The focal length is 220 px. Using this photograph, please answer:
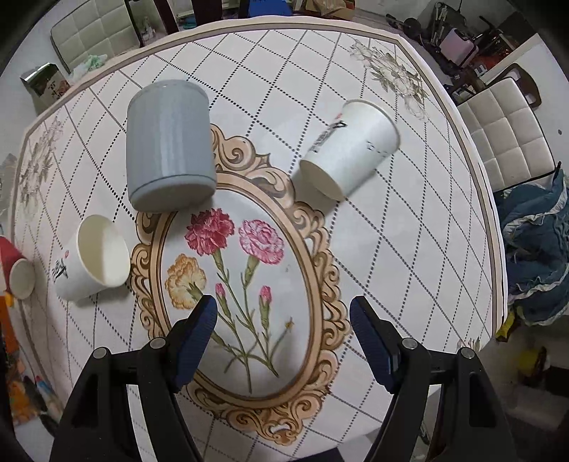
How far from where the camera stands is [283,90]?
23.1cm

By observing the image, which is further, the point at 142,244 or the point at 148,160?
the point at 142,244

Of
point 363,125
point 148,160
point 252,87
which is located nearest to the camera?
point 148,160

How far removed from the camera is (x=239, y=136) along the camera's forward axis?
219mm

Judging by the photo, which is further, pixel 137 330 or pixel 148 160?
pixel 137 330

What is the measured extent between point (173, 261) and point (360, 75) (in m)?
0.36

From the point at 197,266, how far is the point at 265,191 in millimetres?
101

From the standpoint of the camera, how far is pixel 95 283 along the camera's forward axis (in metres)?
0.14

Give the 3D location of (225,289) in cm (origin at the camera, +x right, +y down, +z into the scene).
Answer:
(-5.4, 4.6, 20.5)

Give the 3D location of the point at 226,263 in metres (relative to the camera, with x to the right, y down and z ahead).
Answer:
(-0.054, 0.021, 0.207)

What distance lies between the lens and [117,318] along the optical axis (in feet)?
0.61

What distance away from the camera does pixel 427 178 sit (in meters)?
0.25

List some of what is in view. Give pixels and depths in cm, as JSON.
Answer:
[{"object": "tipped white cup", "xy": [350, 147], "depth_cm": 17.0}, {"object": "mug", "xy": [169, 145], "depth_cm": 13.5}]

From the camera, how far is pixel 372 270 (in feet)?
0.74

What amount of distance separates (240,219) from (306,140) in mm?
116

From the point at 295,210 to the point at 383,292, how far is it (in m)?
0.14

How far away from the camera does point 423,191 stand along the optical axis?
244 mm

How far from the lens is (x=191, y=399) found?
189 mm
